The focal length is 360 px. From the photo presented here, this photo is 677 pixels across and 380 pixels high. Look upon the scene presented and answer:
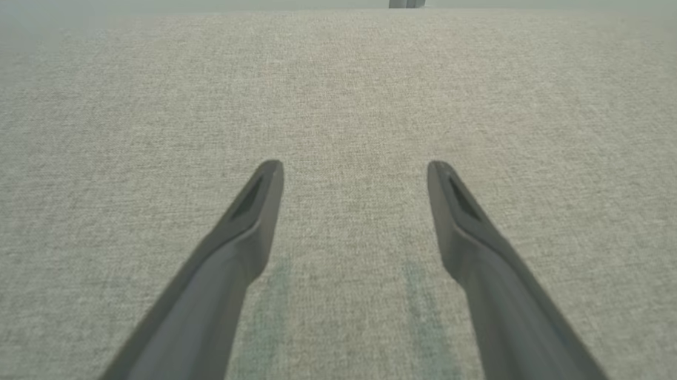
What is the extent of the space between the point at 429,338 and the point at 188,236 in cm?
9.4

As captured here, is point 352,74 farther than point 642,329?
Yes

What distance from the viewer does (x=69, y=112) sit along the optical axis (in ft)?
0.62

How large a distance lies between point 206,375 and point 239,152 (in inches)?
4.59

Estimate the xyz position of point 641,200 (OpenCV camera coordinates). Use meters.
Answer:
(0.133, 0.005, 0.153)

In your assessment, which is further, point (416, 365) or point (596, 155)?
point (596, 155)

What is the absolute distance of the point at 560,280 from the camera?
5.15 inches

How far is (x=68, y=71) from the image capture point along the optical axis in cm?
22.0

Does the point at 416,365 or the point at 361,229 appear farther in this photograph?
the point at 361,229

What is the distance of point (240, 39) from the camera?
252 mm

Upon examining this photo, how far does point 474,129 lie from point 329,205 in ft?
0.29

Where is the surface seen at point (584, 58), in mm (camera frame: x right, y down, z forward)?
(172, -92, 238)

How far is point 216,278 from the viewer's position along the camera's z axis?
0.236ft

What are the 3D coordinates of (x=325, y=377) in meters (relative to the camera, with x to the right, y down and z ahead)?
(-0.004, 0.055, 0.113)

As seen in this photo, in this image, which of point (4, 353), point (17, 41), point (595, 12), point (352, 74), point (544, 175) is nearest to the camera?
point (4, 353)

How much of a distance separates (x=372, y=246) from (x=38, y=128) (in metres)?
0.18

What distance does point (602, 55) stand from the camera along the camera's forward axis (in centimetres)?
24.1

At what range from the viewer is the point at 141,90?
20.2 centimetres

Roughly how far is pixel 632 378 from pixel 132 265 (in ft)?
0.55

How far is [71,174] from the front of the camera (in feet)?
0.52

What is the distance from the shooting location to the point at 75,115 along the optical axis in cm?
18.7

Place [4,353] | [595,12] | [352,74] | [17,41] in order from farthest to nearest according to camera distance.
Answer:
[595,12], [17,41], [352,74], [4,353]

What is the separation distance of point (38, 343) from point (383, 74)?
19.9 centimetres
